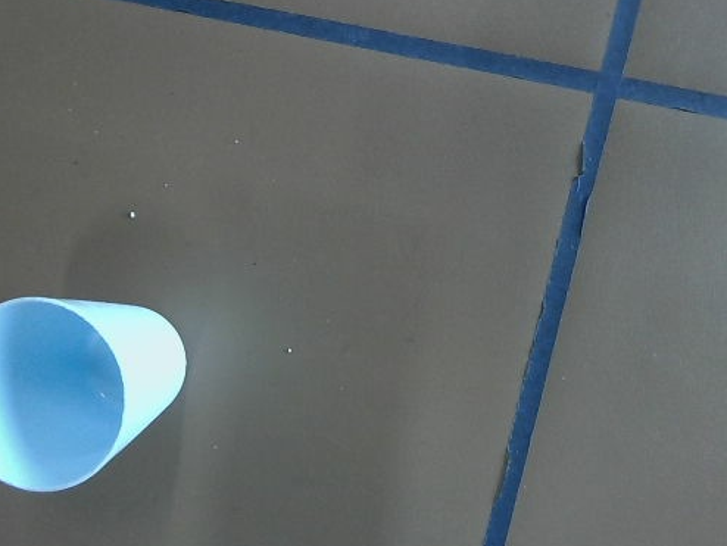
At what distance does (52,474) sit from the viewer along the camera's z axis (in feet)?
0.907

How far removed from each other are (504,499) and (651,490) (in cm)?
6.8

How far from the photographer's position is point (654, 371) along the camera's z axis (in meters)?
0.313

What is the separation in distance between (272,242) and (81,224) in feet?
0.331

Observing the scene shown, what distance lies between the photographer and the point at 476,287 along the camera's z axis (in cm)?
32.4

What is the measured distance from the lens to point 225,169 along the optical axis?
339 mm

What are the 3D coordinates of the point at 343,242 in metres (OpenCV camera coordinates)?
(-0.010, -0.015, 0.332)

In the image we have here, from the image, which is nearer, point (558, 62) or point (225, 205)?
point (558, 62)

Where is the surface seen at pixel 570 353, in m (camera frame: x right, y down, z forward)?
(0.097, 0.038, 0.319)

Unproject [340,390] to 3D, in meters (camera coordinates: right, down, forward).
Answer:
(-0.011, 0.058, 0.334)

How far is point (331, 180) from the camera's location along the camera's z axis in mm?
332

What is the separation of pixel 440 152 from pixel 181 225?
0.439ft

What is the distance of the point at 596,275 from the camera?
316mm

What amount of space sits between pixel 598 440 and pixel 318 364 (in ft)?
0.452

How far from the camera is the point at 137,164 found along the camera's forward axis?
0.345 meters

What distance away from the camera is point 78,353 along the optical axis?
1.124 ft

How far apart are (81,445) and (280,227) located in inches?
5.25

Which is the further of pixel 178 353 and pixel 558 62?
pixel 178 353

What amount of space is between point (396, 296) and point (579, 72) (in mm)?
135

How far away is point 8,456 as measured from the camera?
0.922 feet
